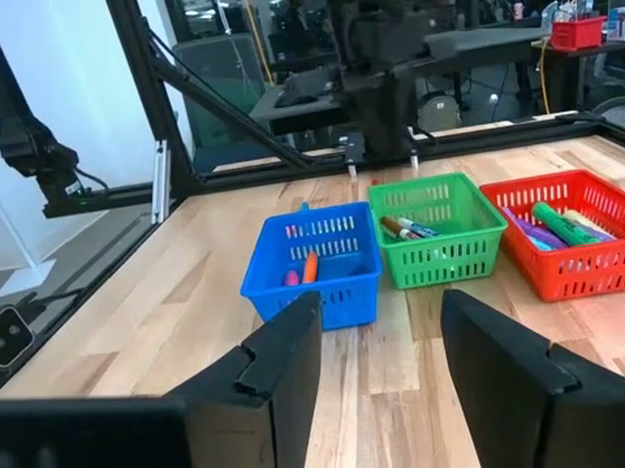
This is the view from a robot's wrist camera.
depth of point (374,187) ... 48.1 cm
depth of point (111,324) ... 44.5 cm
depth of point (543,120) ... 73.6 cm
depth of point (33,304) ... 47.1 cm
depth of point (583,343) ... 28.5 cm
